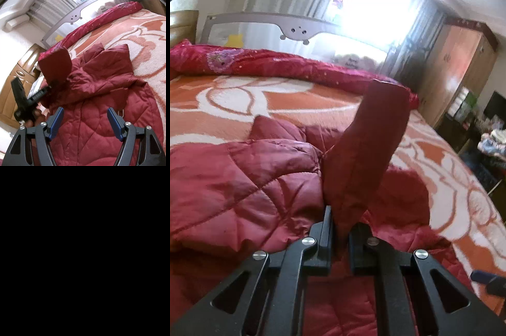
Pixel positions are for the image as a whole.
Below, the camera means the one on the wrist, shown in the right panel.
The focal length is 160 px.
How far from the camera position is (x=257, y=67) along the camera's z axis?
0.61 m

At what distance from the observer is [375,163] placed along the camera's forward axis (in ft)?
0.28

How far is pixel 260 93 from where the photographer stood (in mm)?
507

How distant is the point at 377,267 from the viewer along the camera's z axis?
0.198ft

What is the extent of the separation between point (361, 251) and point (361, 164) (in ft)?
0.15

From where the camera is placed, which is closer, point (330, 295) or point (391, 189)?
point (330, 295)

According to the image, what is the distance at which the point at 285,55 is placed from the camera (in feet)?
2.40

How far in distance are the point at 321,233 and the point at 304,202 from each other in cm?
5.8

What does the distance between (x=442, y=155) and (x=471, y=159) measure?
1.21 m

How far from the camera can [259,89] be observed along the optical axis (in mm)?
525

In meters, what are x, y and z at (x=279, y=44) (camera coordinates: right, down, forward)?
(-0.501, -1.051, 0.987)

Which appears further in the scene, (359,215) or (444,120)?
(444,120)

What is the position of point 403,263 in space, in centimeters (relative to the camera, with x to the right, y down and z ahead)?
(3.1, 4.5, 6.1)

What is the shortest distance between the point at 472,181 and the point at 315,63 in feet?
3.22

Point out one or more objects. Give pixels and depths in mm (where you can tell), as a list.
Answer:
- grey headboard (298, 28)
- rolled crimson quilt (265, 62): 622 mm
- quilted red jacket (226, 186)

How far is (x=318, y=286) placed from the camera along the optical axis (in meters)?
0.14

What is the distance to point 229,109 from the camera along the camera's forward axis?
1.237 ft

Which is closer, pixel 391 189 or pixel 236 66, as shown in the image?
pixel 391 189
